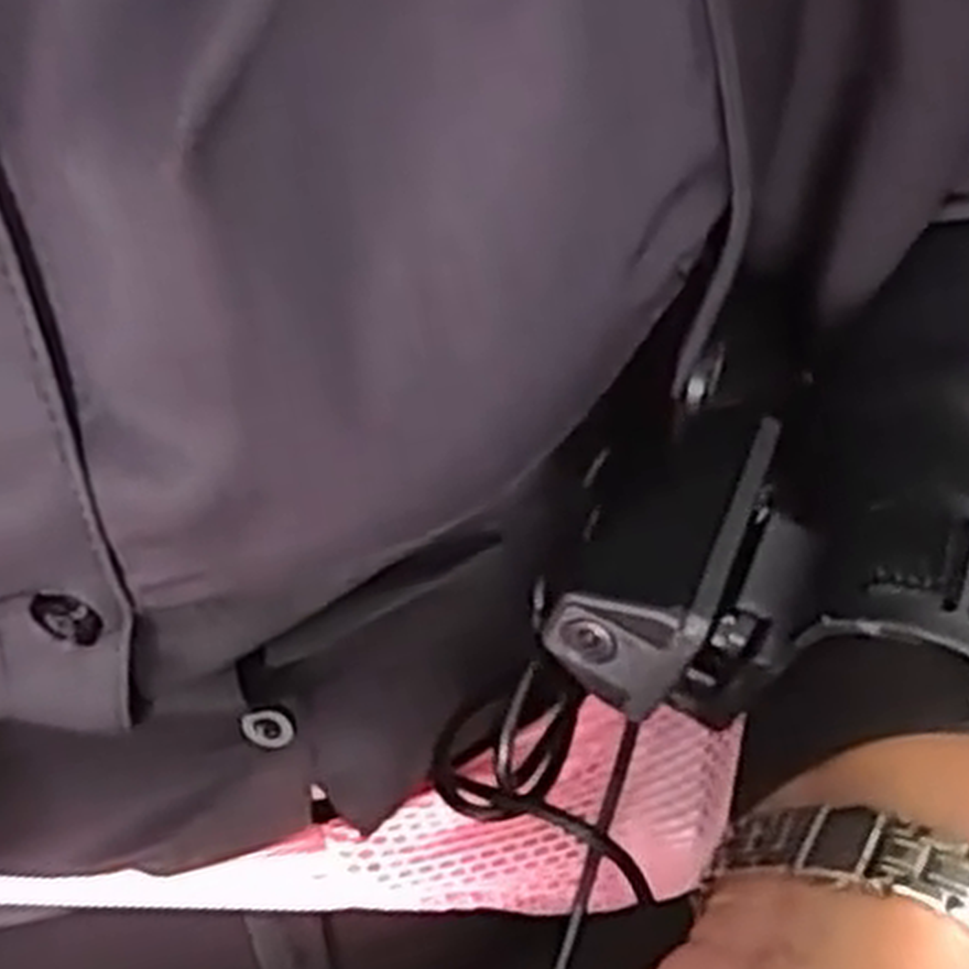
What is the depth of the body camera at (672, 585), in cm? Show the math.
Edges: (707, 411), (707, 726)
Real size ≈ 6.2 cm
Size in pixels = 726 − 411 = 315 px
Focal length ≈ 1420 px
Distance from the camera = focal length × real size ÷ size in pixels = 1420 × 6.2 ÷ 315 = 27.9 cm
